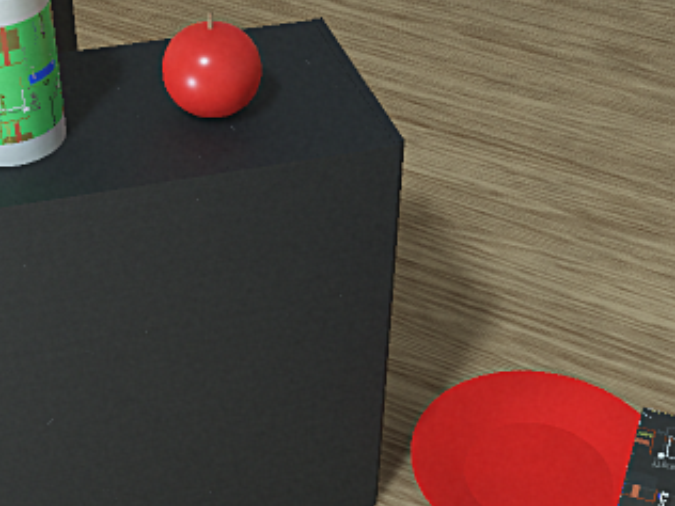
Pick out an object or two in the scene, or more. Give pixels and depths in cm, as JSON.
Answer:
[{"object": "plate", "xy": [526, 464], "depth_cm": 99.0}]

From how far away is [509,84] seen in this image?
4.815 ft

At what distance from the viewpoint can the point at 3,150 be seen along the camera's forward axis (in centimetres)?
71.6

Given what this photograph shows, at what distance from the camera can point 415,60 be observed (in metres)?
1.505

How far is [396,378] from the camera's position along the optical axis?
1.069 meters

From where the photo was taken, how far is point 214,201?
0.735m

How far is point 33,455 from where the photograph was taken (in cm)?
81.0

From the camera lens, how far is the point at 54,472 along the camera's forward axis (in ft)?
2.706

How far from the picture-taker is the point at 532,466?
0.989 metres
